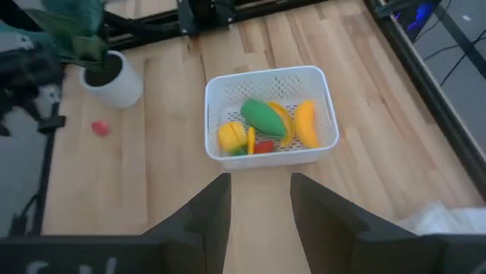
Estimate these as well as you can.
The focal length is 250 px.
**Question:** is the white checked cloth at pixel 449,217 more right than the gripper fingers
Return a boolean.
**Answer:** True

**Question:** Report the distance the white checked cloth at pixel 449,217 lies ahead of the fingertips along the gripper's heading. Reply in plain English.
**Answer:** Still 17.8 centimeters.

